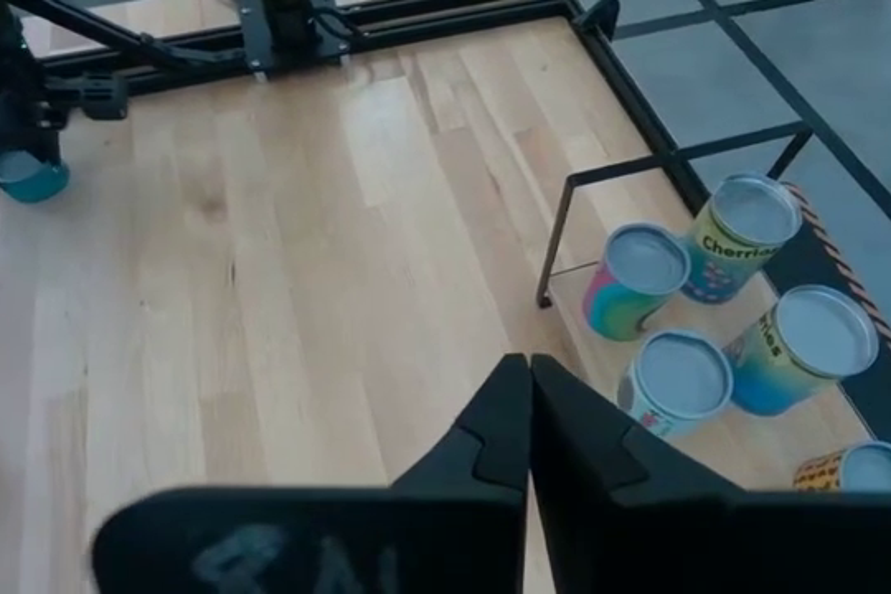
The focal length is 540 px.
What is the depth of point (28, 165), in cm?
55.2
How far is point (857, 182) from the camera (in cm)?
170.7
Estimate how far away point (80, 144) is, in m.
0.61
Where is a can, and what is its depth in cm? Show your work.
Location: (748, 221)
Opposite edges: (703, 209), (760, 266)
Apparent size = sqrt((760 - 703)^2 + (266 - 209)^2) = 81 px
Physical size ≈ 6.4 cm
Depth = focal length * physical size / apparent size = 540 * 6.4 / 81 = 42.7 cm
